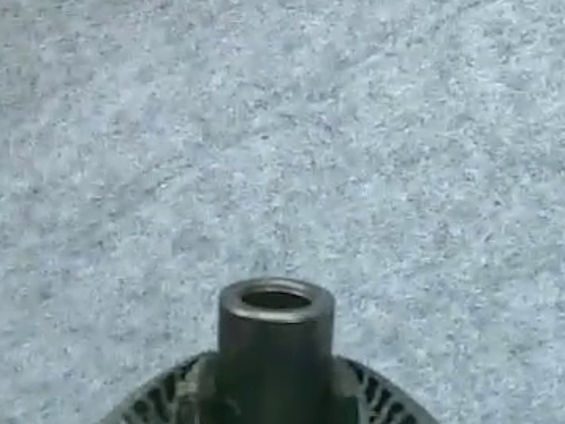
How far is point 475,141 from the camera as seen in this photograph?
198 millimetres

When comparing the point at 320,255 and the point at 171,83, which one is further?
the point at 171,83

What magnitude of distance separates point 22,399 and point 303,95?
0.12 m

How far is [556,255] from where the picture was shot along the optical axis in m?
0.17

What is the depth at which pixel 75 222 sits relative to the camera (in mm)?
220

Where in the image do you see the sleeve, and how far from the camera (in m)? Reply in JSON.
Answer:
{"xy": [277, 396], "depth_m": 0.109}

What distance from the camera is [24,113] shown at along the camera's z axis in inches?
9.58

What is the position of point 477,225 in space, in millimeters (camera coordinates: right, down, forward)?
(51, 3, 184)

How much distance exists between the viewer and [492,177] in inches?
7.51

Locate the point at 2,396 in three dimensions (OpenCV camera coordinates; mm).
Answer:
(-74, 49, 198)

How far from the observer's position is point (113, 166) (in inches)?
8.90

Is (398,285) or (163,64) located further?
(163,64)

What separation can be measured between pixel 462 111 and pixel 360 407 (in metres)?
0.12

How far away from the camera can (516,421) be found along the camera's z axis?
0.16 metres

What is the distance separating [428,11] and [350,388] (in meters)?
0.15

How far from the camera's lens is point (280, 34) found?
9.23 inches

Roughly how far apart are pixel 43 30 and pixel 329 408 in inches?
7.72

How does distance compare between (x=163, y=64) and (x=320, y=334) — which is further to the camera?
(x=163, y=64)
